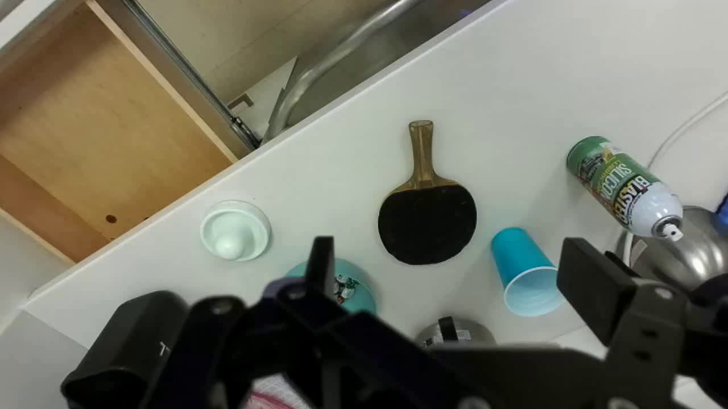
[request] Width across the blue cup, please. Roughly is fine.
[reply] 3 in
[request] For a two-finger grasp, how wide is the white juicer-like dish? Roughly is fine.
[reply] 4 in
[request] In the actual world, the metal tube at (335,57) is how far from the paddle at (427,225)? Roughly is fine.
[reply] 11 in
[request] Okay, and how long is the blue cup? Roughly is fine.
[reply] 6 in
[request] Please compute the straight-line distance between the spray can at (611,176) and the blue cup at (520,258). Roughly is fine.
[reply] 7 in
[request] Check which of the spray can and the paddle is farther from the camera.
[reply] the paddle
